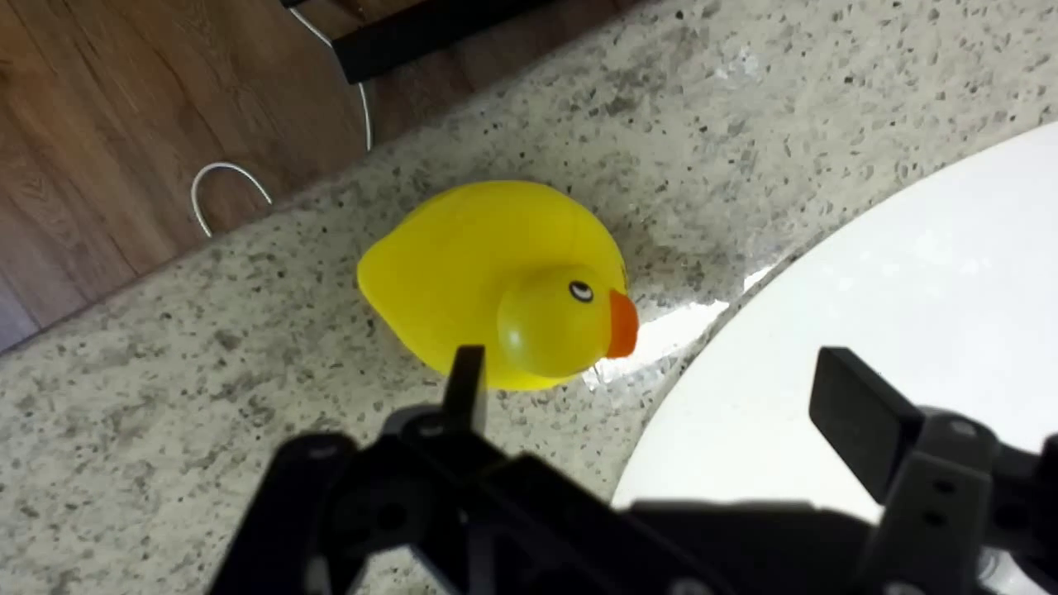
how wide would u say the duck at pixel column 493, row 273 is 8.2 cm or so.
